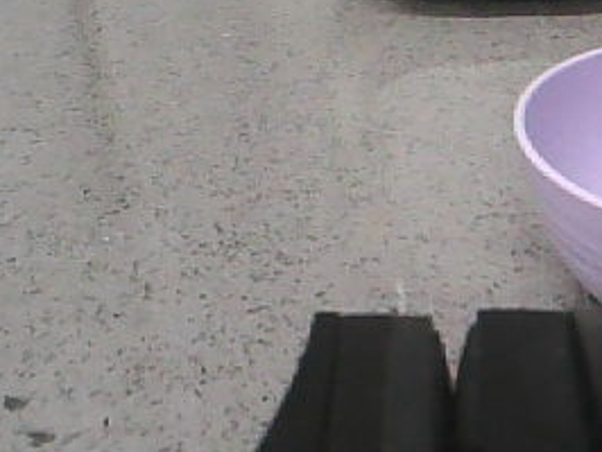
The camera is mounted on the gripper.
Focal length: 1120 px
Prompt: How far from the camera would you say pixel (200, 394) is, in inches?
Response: 12.6

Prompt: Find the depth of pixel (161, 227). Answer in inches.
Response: 15.8

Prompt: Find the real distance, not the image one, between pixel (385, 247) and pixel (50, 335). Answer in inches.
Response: 4.1

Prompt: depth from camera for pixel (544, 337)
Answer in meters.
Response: 0.107

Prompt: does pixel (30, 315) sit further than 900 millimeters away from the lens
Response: no

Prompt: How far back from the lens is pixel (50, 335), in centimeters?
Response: 35.1

